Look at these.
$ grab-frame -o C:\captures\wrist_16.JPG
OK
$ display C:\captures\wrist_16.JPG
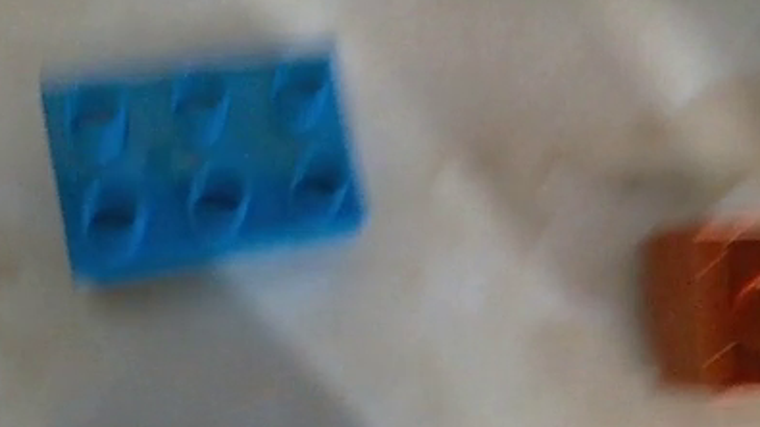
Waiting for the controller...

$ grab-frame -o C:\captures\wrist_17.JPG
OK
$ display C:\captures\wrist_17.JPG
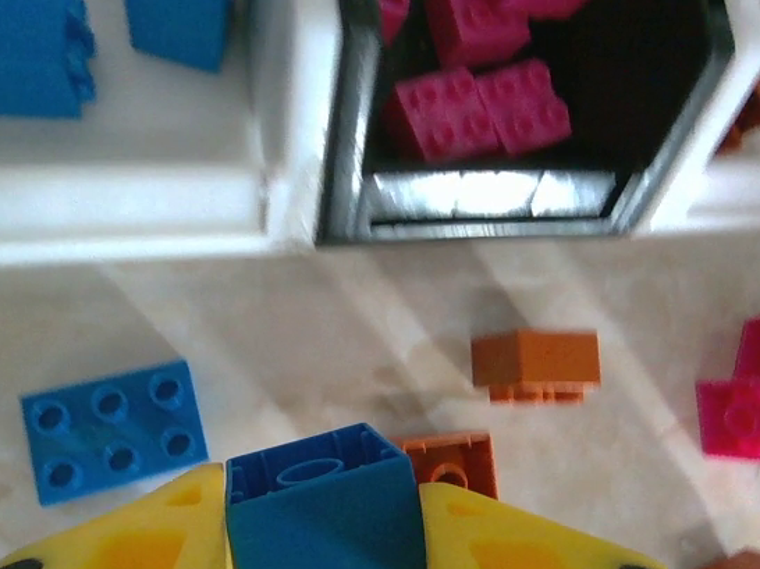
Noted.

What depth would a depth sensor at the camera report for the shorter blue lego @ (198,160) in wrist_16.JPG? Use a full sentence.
The shorter blue lego @ (198,160) in wrist_16.JPG appears at a camera distance of 0.119 m.

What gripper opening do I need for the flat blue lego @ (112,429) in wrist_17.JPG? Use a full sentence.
The flat blue lego @ (112,429) in wrist_17.JPG is approximately 0.030 m in width.

